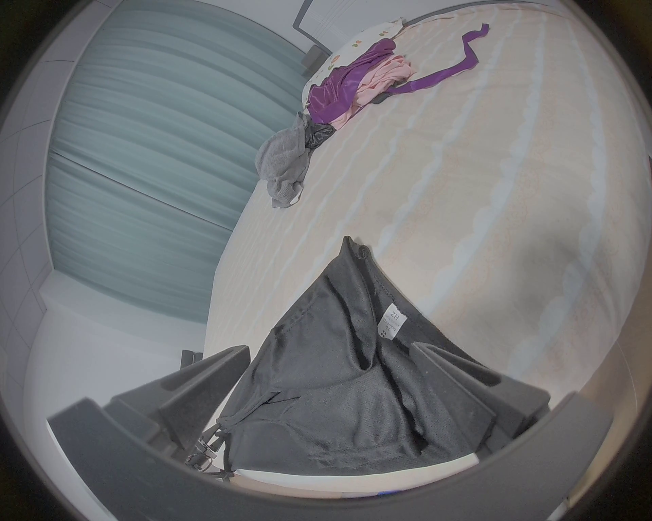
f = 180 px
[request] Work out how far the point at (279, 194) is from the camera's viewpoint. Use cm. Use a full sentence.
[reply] From the viewpoint of this photo, the point at (279, 194) is 38.4 cm away.
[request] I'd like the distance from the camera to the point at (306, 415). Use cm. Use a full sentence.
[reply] The point at (306, 415) lies at roughly 15.2 cm from the camera.
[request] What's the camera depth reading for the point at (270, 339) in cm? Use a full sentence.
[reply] Seen from the camera, the point at (270, 339) lies at a depth of 24.4 cm.
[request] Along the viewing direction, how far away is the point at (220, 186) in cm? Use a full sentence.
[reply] The point at (220, 186) sits 133.3 cm from the camera.
